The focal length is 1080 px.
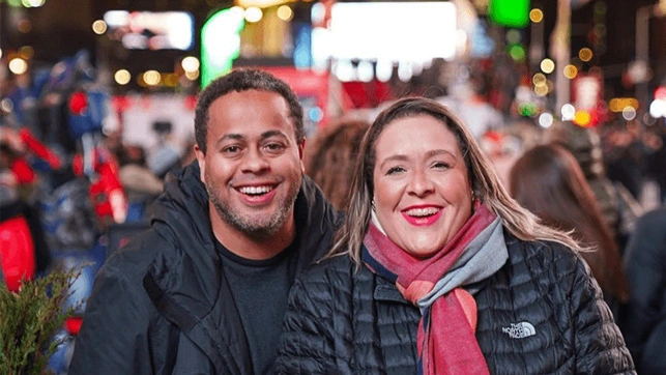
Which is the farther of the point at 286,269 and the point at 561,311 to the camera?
the point at 286,269

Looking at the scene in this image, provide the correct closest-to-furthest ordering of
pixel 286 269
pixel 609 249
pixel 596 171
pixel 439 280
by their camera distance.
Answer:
pixel 439 280 → pixel 286 269 → pixel 609 249 → pixel 596 171

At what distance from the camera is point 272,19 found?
21781 mm

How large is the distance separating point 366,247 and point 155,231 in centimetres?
95

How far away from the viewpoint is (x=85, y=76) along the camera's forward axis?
10.0 metres

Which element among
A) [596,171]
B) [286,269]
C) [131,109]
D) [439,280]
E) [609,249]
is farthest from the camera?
[131,109]

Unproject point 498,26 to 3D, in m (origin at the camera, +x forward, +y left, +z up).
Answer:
(31.64, -4.86, 4.73)

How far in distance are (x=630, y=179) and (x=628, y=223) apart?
10.4 meters

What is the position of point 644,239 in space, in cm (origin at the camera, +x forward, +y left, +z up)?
(561, -162, -27)

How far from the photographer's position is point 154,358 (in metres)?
3.92

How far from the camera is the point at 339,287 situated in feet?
12.1

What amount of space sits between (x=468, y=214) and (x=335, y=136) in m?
2.80

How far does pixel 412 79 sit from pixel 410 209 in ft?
67.8

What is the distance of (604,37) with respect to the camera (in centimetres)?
7600

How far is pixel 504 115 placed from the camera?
59.1ft

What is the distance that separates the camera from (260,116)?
13.6 feet

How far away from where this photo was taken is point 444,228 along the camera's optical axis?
365 centimetres

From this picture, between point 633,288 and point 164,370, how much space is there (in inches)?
110

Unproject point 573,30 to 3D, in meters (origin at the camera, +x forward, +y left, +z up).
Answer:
(77.50, -17.27, 11.28)

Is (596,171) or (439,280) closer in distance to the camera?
(439,280)

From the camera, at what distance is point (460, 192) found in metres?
3.70

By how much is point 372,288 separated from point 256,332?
2.14 ft

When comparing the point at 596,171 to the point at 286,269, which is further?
the point at 596,171
